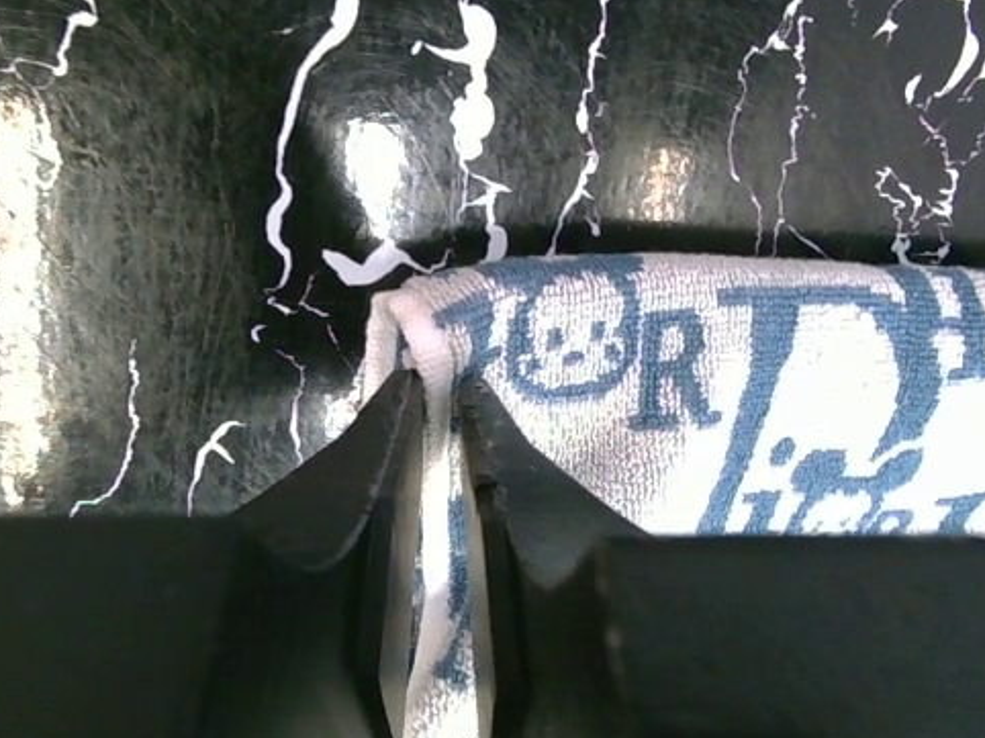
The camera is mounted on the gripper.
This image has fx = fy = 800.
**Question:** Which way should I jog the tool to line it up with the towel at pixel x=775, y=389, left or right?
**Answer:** Right

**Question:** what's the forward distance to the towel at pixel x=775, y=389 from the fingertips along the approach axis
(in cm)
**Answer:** 0.7 centimeters

